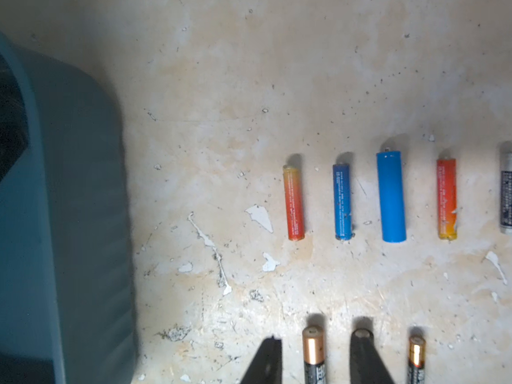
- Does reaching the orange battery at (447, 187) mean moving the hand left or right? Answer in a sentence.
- The side of the gripper that the orange battery at (447, 187) is on is the right.
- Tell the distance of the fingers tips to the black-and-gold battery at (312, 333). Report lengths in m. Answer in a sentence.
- From the fingertips, the distance to the black-and-gold battery at (312, 333) comes to 0.100 m.
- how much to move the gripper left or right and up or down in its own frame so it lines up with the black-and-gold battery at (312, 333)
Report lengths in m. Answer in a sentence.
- The sideways and vertical offset from the gripper's axis to the black-and-gold battery at (312, 333) is 0.006 m right and 0.073 m down.
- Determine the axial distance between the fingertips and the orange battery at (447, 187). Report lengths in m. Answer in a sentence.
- For the fingertips to be even with the orange battery at (447, 187), the arm must advance 0.088 m.
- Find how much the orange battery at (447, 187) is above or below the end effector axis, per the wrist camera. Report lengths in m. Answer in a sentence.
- The vertical component of the orange battery at (447, 187)'s offset from the gripper axis, in the wrist image, is 0.011 m up.
